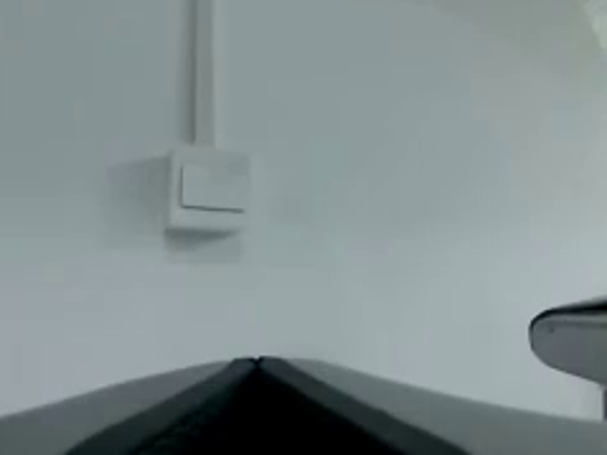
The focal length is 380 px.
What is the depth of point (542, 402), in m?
0.584
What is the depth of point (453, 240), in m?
0.576
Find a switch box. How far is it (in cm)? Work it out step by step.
Location: (206, 202)
Edges: (209, 148), (209, 232)
Size in the image = 232 - 148 = 84 px
True size ≈ 8.6 cm
Depth = focal length · true size / size in the image = 380 · 8.6 / 84 = 38.9 cm
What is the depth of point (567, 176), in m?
0.840
